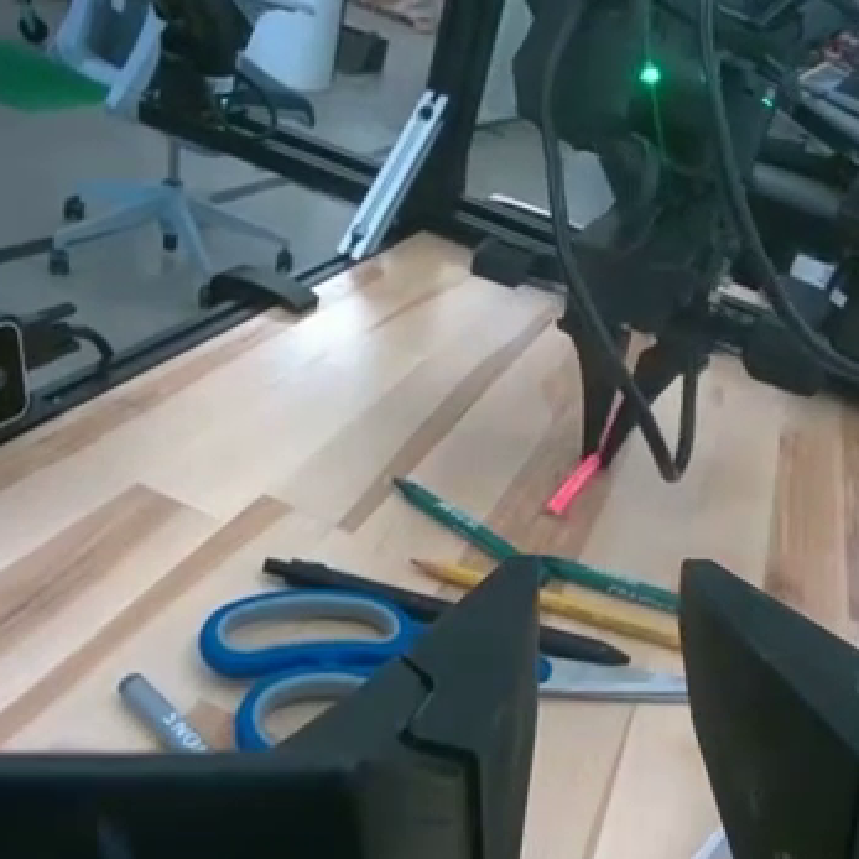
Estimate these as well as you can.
1. How far must I push the gripper forward so the fingertips line up with the yellow pencil? No need to be exact.
About 20 centimeters.
2. Camera frame question: should the TCP go up or down to point at the yellow pencil?
Down.
